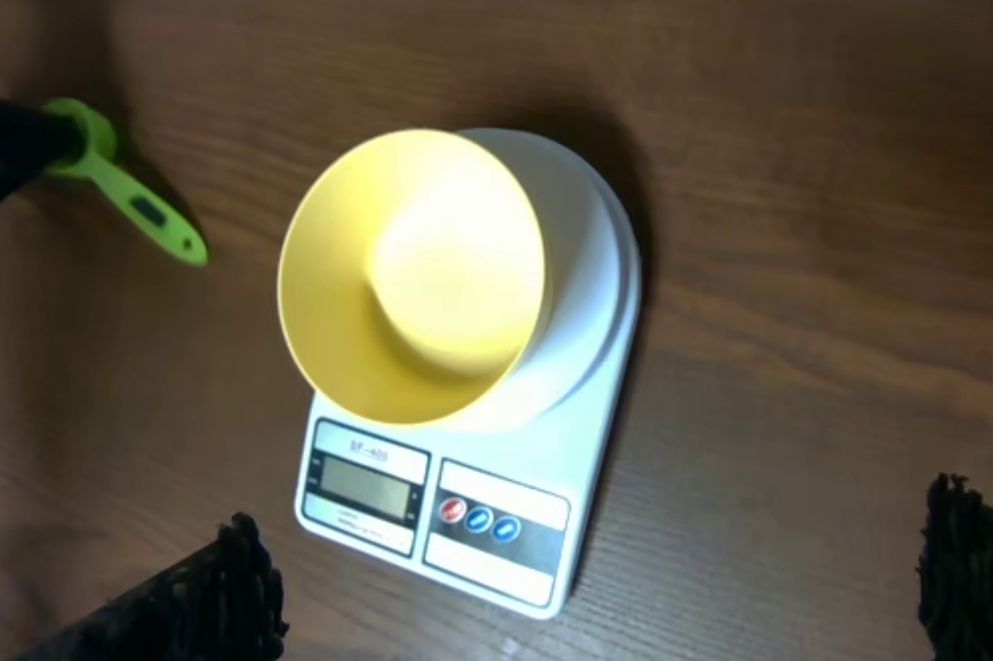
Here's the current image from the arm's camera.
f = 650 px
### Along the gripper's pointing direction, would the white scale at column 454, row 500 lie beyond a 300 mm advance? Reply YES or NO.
NO

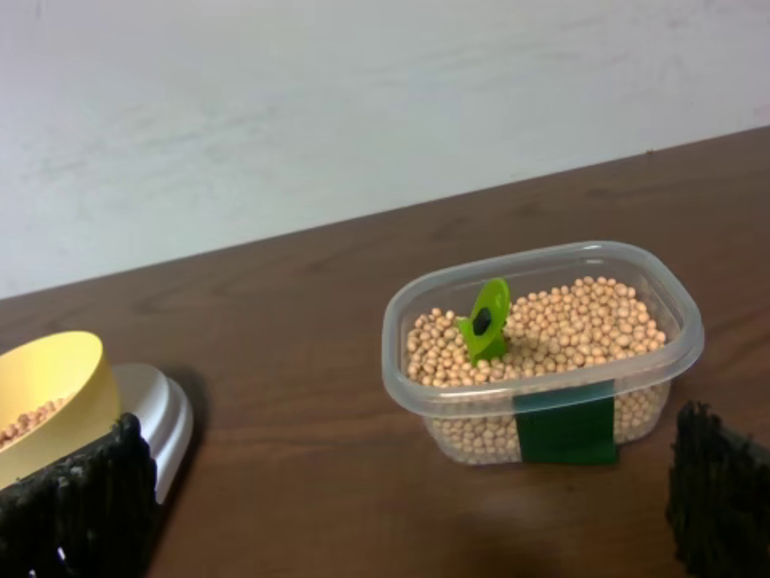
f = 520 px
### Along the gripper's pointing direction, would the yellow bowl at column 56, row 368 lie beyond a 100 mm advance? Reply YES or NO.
YES

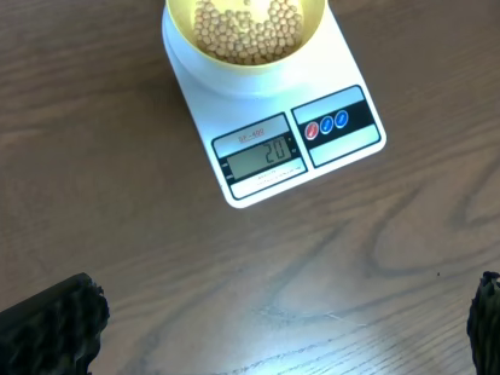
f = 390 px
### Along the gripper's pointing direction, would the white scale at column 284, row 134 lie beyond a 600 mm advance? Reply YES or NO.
NO

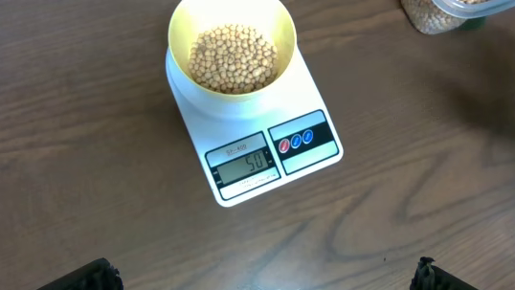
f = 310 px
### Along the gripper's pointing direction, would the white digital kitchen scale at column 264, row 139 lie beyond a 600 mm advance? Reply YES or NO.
NO

